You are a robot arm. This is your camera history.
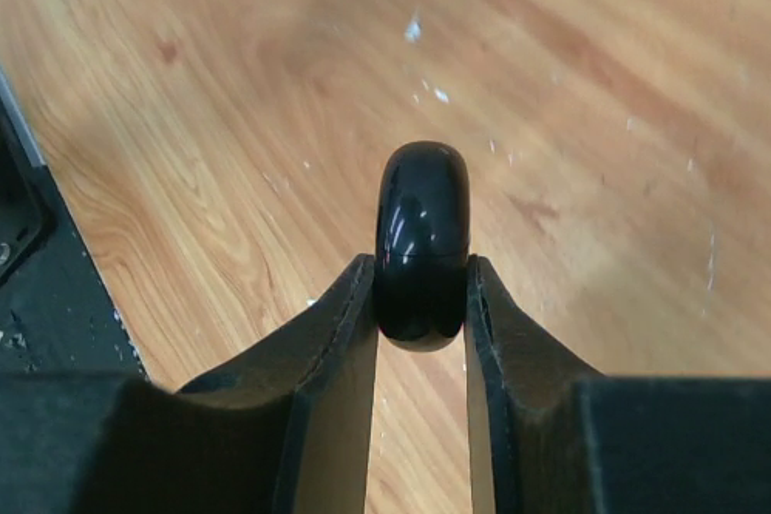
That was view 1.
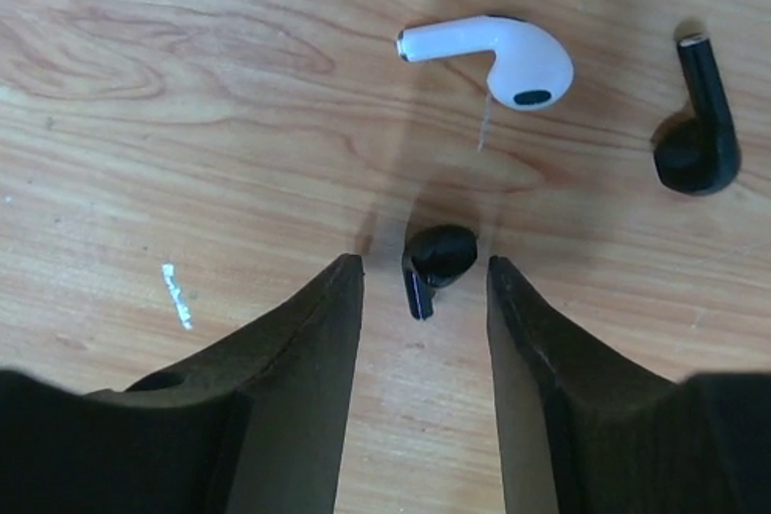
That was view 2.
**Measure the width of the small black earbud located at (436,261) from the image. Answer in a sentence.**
The width of the small black earbud located at (436,261) is 0.014 meters.

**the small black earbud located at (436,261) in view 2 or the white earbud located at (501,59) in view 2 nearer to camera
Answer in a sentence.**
Comparing the small black earbud located at (436,261) in view 2 and the white earbud located at (501,59) in view 2, the smaller distance from the camera belongs to the white earbud.

